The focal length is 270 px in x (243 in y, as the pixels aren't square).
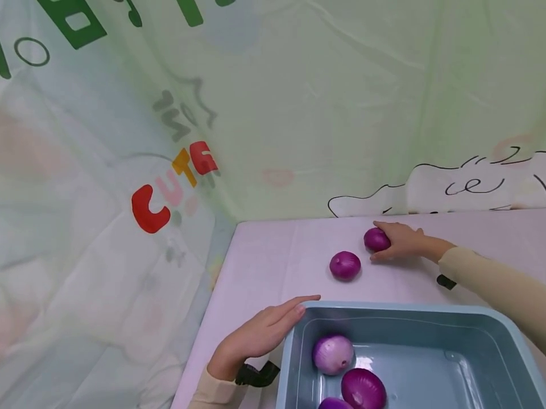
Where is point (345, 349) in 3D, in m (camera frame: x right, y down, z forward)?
(0.131, 0.291, 0.489)

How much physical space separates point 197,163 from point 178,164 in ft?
0.259

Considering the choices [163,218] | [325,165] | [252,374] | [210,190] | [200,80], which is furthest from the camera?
[210,190]

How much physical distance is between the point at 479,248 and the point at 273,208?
54.0 centimetres

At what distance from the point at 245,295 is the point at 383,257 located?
0.359m

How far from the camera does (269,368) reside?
448 mm

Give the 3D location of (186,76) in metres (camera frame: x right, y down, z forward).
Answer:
(-0.159, -0.260, 0.505)

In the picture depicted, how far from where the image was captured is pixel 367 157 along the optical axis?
1.987ft

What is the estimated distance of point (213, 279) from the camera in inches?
29.62

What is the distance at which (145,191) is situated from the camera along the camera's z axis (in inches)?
20.79

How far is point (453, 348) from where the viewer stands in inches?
19.28

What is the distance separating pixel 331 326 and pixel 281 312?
6.63 inches

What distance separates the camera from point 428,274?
0.598m

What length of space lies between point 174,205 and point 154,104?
9.07 inches

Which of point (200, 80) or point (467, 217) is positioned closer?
point (200, 80)

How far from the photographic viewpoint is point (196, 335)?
2.162ft

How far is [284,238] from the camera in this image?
81.3 centimetres

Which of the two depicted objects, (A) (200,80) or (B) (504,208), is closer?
(A) (200,80)

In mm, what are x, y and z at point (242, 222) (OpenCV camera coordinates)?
(-102, 66, 915)

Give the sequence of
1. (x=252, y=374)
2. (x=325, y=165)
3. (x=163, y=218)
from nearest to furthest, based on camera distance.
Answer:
(x=252, y=374) < (x=163, y=218) < (x=325, y=165)

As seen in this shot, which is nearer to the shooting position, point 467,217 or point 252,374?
point 252,374

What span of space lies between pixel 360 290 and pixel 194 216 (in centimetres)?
44.1

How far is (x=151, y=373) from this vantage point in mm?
518
